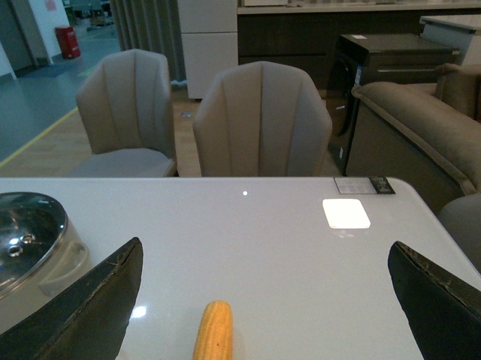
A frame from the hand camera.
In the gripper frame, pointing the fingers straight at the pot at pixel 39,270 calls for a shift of 0.25 meters to the left and 0.20 meters down.
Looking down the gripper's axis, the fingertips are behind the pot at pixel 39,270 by 0.18 meters.
